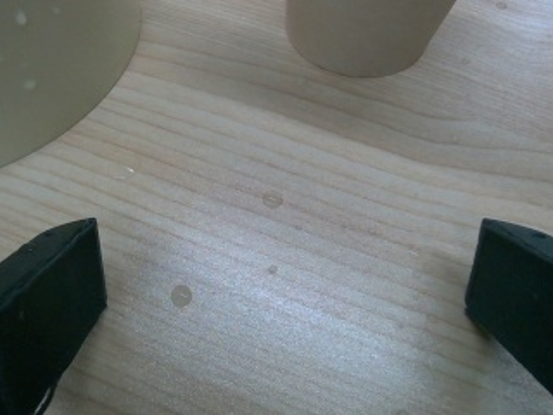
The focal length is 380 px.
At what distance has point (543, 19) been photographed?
153 millimetres

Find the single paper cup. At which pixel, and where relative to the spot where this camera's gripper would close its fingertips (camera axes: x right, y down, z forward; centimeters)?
[365,28], offset (2.6, -6.0, 0.2)

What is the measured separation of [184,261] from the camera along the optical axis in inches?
3.98

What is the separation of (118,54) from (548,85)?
0.490ft

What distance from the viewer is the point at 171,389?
87 mm

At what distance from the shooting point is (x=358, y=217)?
11.0cm

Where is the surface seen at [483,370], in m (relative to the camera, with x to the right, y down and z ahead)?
(0.050, 0.039, 0.093)

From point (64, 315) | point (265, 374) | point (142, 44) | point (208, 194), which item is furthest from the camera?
point (142, 44)

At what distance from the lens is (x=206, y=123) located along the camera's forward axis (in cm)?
12.2

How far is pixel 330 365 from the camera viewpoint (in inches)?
3.62

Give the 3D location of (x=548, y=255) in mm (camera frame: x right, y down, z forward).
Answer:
(47, 8, 68)

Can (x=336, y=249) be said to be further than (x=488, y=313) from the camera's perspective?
Yes

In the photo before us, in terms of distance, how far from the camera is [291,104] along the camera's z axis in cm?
12.7

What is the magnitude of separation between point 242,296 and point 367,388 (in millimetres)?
37

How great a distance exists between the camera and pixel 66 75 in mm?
105

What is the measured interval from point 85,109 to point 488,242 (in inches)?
4.71

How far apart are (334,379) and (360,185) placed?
0.054 metres

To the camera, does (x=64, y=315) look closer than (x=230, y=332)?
Yes
